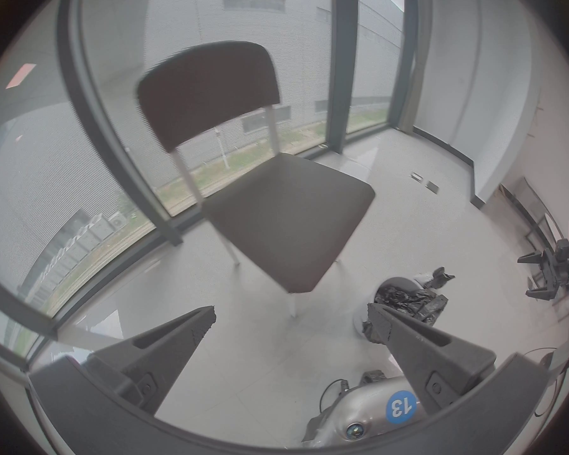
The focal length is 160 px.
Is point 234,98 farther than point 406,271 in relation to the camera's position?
No

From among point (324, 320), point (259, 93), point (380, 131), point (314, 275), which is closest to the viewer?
point (314, 275)

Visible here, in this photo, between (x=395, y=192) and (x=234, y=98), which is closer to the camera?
(x=234, y=98)

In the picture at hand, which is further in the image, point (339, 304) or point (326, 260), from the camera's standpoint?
point (339, 304)

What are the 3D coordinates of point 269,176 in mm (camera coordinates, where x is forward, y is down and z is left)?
(472, -150, 45)

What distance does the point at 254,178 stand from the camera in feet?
1.54

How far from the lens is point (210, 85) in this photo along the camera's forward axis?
273mm

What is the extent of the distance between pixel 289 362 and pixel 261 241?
533 mm

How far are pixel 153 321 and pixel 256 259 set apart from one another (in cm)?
76.9

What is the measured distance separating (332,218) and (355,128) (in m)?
1.76

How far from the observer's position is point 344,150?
1442mm

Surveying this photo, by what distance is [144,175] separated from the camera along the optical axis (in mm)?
645

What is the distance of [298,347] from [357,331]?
247 mm

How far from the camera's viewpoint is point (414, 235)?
0.83 meters

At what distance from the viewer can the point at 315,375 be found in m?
0.48

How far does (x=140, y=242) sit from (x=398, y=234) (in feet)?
5.12

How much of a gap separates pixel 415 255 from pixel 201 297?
1.14m

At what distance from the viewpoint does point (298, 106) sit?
992 millimetres

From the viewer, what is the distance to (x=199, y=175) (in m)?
0.86

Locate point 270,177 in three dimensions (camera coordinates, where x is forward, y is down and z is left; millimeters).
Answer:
(468, -146, 41)

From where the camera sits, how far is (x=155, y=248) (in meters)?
0.85

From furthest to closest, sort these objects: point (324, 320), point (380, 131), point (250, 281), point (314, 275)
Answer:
point (380, 131)
point (250, 281)
point (324, 320)
point (314, 275)

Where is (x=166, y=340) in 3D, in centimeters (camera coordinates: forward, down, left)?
(5.0, 4.7, 4.9)
